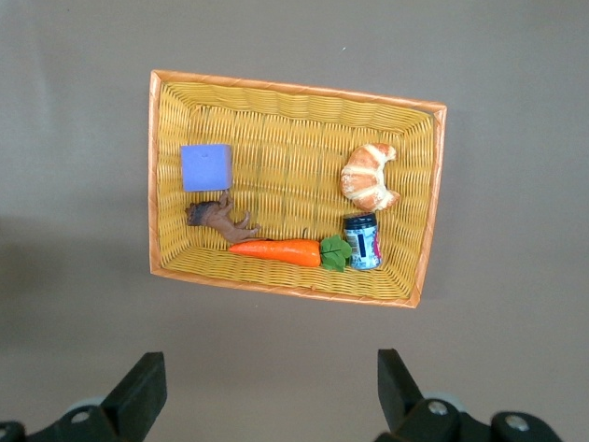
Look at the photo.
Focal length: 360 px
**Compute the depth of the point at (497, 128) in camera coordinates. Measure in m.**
0.527 meters

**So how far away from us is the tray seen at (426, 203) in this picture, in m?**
0.504 meters

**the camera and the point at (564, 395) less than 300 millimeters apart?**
No

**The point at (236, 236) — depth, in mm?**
549 millimeters

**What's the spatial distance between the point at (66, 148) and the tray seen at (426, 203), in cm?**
54.9 centimeters

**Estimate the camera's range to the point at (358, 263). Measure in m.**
0.527 meters

